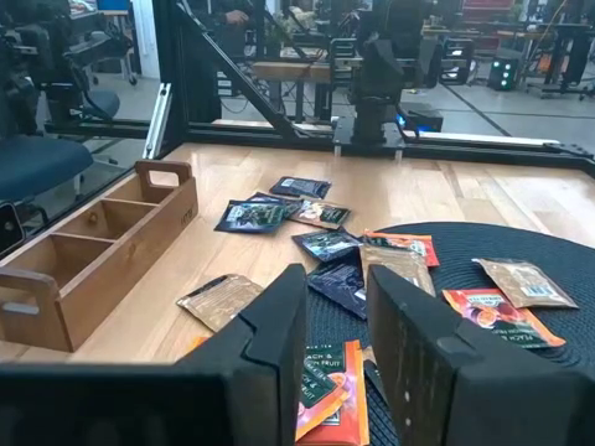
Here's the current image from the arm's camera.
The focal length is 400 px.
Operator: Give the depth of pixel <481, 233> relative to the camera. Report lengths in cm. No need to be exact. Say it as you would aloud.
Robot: forty-seven centimetres
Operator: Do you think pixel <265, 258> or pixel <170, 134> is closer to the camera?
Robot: pixel <265, 258>
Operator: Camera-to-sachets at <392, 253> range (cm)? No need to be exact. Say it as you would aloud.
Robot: forty centimetres
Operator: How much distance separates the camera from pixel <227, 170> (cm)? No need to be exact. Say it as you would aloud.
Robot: sixty-four centimetres
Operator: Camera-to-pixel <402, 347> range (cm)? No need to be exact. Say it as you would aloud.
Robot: eight centimetres
